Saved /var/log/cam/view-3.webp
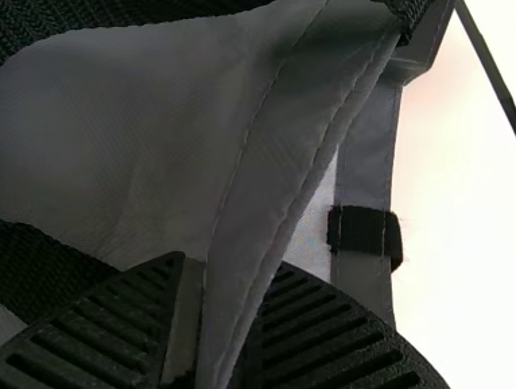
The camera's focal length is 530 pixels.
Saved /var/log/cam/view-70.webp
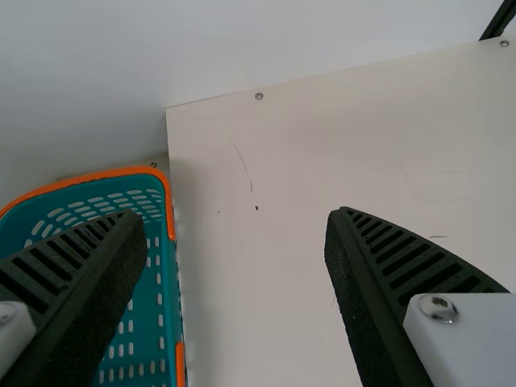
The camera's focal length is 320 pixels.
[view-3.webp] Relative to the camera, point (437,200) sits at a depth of 16.9 inches.
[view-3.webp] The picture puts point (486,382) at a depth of 15.3 inches.
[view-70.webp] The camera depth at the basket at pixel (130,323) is 22.0 inches.
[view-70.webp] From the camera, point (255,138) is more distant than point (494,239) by 4.4 inches.
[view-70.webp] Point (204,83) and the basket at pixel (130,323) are 17.5 inches apart.
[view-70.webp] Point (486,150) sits 18.5 inches from the camera.
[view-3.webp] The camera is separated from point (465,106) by 18.7 inches.
